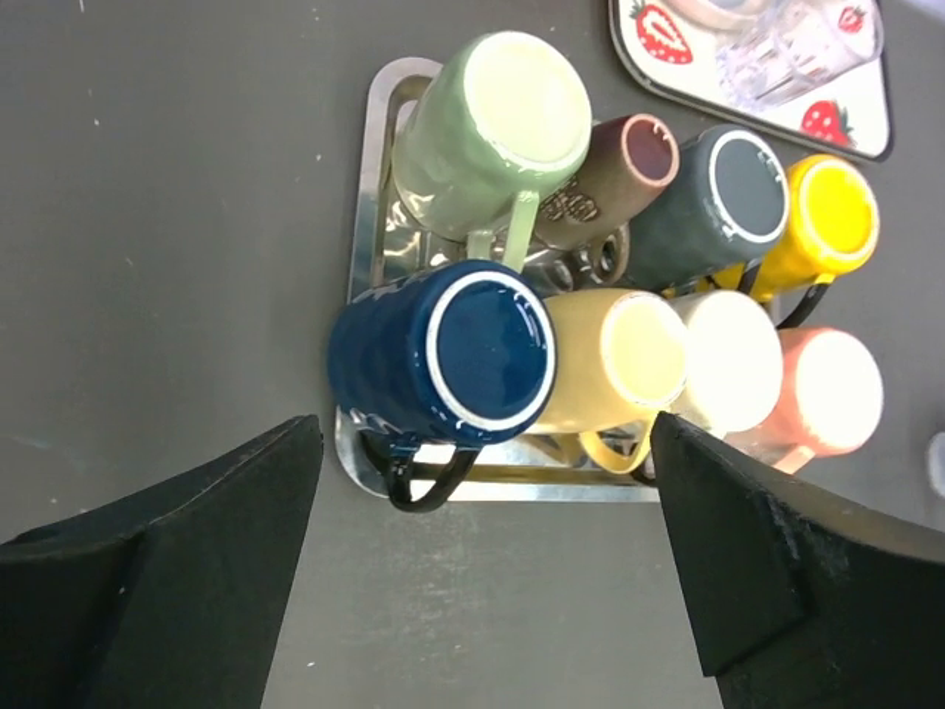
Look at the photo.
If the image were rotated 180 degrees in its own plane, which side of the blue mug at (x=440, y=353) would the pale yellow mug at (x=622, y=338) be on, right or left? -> Left
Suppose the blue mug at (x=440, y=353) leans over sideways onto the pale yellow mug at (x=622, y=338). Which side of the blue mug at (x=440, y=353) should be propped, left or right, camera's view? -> Right
